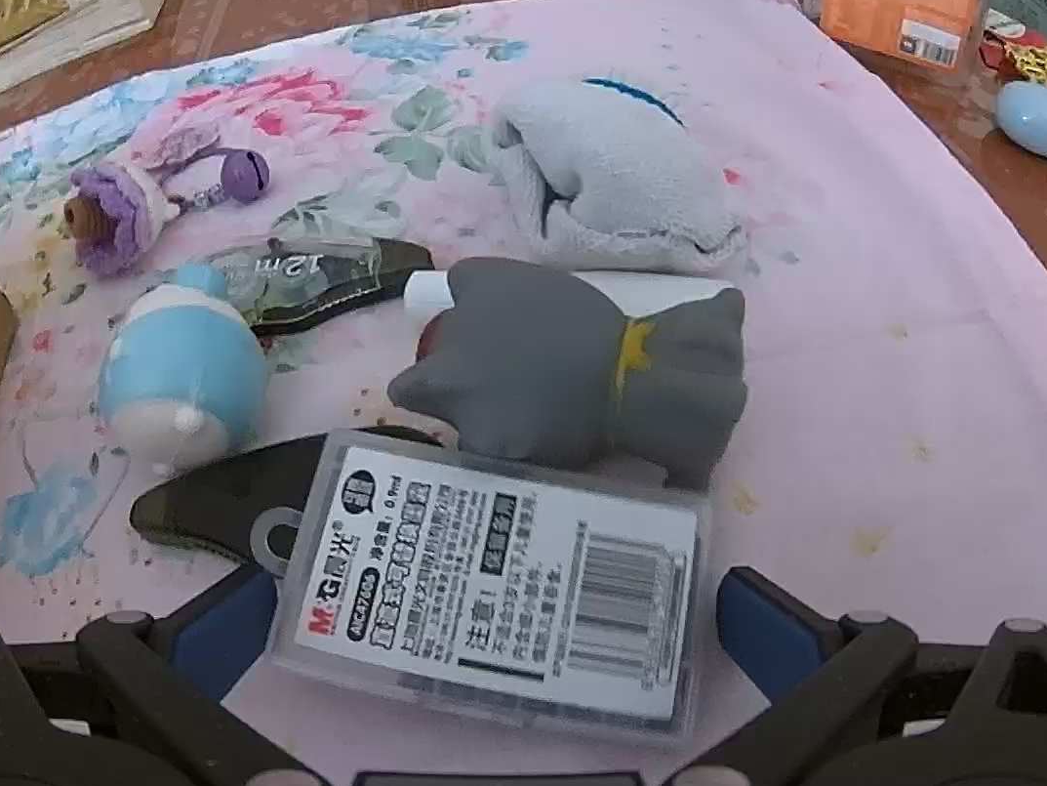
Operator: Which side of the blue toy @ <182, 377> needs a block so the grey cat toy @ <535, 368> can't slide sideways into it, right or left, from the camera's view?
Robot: right
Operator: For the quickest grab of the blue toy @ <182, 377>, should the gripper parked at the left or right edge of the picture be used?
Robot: left
